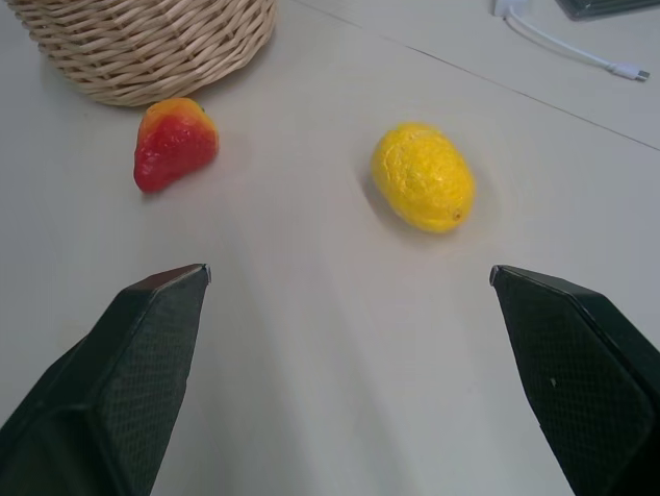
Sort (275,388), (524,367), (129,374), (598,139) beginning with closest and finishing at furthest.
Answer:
(129,374) < (524,367) < (275,388) < (598,139)

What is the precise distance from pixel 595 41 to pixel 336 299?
31.8cm

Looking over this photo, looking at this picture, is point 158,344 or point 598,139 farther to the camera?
point 598,139

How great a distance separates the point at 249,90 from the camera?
33.8 centimetres

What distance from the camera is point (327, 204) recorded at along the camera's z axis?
28.0 centimetres

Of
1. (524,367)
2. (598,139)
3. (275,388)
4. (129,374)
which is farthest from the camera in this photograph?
(598,139)

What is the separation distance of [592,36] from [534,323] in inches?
14.75

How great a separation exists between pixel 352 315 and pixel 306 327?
27 millimetres

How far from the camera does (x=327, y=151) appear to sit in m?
0.302

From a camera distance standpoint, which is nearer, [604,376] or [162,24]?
[604,376]

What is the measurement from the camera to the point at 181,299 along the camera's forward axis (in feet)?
0.277

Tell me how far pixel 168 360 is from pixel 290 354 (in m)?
0.159

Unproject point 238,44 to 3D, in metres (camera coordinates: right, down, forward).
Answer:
(-0.073, -0.163, 0.324)

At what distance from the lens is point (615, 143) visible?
29.0 cm

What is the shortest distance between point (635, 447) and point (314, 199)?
0.782ft

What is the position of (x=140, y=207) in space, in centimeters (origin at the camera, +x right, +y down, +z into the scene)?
(-13.6, -2.9, 29.1)

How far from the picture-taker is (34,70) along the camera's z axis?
14.83 inches

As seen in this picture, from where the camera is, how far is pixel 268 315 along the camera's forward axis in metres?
0.242

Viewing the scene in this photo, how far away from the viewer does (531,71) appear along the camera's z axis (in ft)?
1.092

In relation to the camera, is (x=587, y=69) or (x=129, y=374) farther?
(x=587, y=69)

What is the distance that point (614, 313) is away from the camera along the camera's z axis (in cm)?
7.0

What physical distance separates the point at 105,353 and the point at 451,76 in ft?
1.125

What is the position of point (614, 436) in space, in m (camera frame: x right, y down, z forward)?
(0.043, 0.029, 0.062)
